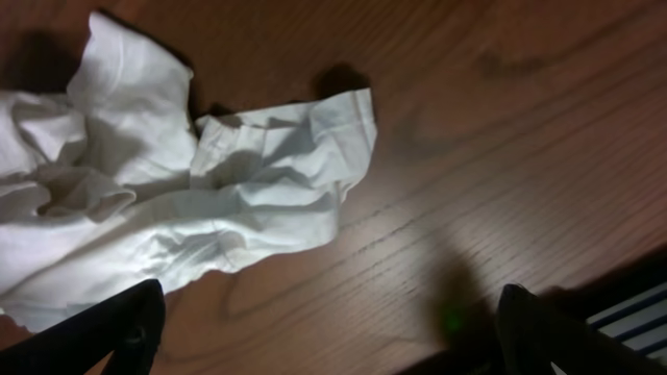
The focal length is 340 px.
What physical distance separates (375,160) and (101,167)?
8.16 inches

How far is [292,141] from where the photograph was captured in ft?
0.812

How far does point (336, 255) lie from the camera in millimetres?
288

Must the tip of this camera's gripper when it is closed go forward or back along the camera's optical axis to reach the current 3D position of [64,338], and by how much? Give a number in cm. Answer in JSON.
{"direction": "back", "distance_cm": 3.3}

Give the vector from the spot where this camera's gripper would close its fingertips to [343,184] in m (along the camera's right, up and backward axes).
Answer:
(0.010, 0.036, -0.149)

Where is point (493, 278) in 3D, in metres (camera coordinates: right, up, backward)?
(0.134, -0.076, -0.276)

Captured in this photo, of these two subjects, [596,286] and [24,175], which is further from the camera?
[596,286]

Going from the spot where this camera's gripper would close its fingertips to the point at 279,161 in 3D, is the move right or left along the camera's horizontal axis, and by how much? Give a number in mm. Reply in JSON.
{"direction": "left", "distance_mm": 35}

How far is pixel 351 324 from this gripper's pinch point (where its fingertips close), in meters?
0.234

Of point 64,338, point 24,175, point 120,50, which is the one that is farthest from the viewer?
point 120,50

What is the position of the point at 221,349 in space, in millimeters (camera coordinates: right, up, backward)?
(-110, -166, -340)

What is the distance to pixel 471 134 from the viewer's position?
24.2 centimetres

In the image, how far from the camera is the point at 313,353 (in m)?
0.327

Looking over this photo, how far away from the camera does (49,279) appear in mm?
235

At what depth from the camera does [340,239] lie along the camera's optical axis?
0.927 ft

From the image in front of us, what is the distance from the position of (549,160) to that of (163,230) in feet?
0.898

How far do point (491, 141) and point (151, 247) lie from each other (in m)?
0.247

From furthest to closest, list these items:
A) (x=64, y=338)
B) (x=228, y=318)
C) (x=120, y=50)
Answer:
(x=228, y=318)
(x=120, y=50)
(x=64, y=338)

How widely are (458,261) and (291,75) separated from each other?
0.646 feet

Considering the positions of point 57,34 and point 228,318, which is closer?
point 57,34

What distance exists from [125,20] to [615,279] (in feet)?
1.391

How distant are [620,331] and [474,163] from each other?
0.169 m

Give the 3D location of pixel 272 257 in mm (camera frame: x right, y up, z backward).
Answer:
(-51, -63, -297)

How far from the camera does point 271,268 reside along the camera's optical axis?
30.1 centimetres

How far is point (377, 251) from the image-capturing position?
282mm

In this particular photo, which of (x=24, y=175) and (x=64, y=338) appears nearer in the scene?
(x=64, y=338)

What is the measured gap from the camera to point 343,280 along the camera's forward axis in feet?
0.969
